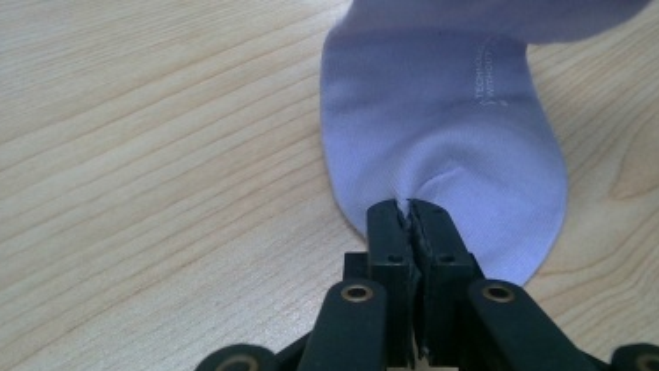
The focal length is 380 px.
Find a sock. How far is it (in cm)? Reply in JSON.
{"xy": [436, 132], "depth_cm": 11.5}
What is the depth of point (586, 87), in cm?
15.0
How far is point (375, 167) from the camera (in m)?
0.111
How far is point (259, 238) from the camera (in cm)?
11.7
